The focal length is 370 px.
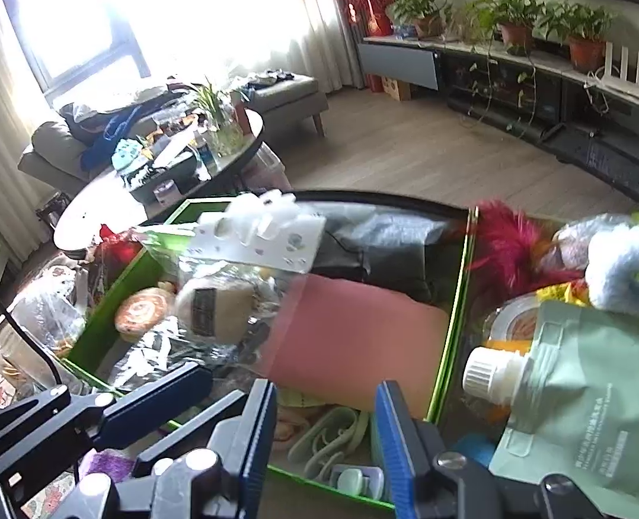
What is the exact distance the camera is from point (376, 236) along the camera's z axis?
0.238m

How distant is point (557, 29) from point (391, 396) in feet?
5.008

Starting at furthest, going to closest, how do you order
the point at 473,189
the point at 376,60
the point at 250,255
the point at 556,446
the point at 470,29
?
the point at 376,60 > the point at 470,29 > the point at 473,189 > the point at 250,255 > the point at 556,446

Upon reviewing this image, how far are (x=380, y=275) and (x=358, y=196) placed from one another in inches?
2.52

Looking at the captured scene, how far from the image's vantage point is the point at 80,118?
1232 millimetres

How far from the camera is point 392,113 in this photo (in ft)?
6.321

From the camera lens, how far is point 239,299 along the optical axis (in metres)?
0.205

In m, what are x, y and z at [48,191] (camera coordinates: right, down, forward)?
(-1.729, -0.487, 1.835)

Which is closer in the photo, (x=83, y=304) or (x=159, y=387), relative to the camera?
(x=159, y=387)

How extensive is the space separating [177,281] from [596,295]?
292 millimetres

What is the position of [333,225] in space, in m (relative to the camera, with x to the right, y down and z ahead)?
(0.010, -0.024, 0.256)

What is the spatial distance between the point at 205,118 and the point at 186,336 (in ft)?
2.627

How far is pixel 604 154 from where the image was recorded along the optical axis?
0.988 metres

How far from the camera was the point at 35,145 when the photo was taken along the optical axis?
3.743 ft

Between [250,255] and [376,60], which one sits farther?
[376,60]

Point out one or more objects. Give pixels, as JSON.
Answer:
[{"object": "full green box", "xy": [450, 328]}, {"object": "green pouch", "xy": [633, 411]}]

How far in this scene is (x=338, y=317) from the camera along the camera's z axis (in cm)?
20.6

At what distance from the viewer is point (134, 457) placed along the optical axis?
9.07 inches
